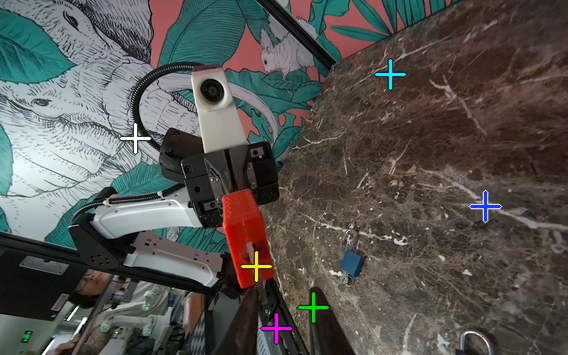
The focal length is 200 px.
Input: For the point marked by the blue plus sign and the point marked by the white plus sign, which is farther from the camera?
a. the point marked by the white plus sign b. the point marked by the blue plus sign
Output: a
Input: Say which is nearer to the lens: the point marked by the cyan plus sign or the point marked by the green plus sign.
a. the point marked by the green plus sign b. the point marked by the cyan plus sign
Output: a
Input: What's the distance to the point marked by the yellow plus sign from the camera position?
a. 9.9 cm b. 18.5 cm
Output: a
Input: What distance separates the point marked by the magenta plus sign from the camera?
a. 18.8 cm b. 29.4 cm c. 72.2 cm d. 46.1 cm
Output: d
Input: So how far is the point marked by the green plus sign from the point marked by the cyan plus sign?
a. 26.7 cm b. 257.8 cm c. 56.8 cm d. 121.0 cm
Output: c
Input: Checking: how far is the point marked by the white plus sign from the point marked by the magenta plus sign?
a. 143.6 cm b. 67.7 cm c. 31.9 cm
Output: b
